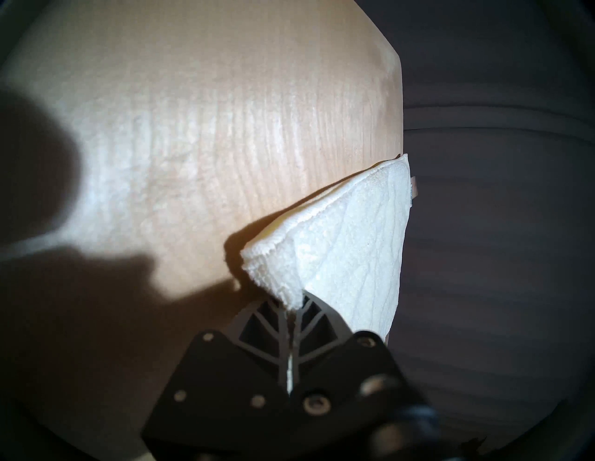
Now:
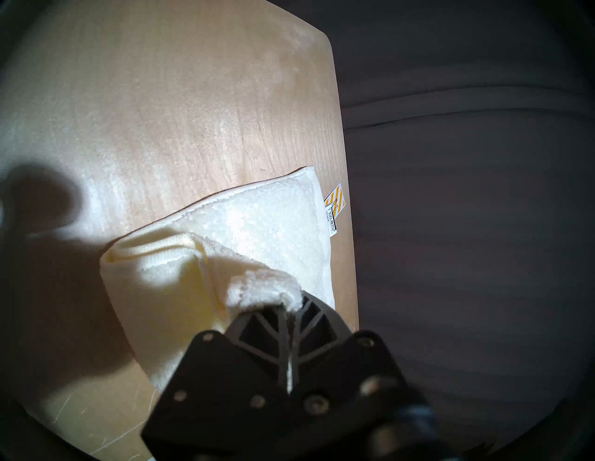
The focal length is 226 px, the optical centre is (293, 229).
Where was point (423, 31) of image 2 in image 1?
[454, 50]
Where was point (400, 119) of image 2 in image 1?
[425, 131]
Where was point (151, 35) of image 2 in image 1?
[325, 52]
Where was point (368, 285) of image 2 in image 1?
hidden
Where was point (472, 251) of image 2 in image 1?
[480, 260]
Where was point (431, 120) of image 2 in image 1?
[453, 135]
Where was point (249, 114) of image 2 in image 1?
[367, 137]
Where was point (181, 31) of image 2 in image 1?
[340, 51]
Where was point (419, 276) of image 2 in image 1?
[428, 280]
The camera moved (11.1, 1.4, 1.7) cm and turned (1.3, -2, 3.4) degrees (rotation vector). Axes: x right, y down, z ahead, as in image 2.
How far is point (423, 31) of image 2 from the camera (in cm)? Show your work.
Match in image 1: (454, 50)
Lens distortion: too large to triangulate
Estimated depth ≈ 57.6 cm
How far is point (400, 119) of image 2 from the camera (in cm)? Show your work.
Match in image 1: (425, 131)
Lens distortion: too large to triangulate
Estimated depth ≈ 73.0 cm
